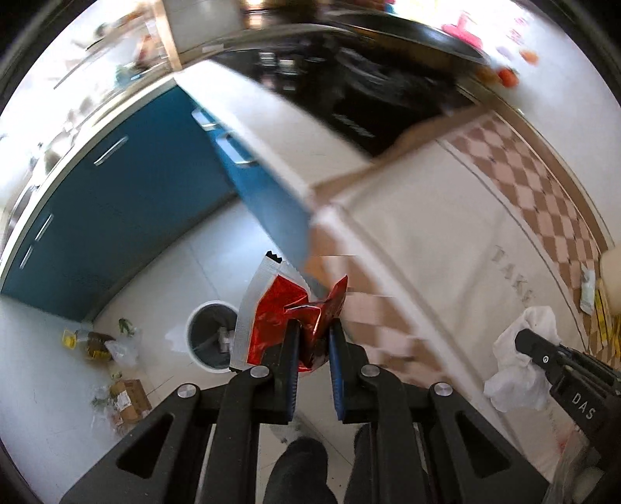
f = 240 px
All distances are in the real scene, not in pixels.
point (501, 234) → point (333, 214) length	10.3in
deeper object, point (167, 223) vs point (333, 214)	Point (167, 223)
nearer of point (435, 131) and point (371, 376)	Point (371, 376)
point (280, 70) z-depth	16.3in
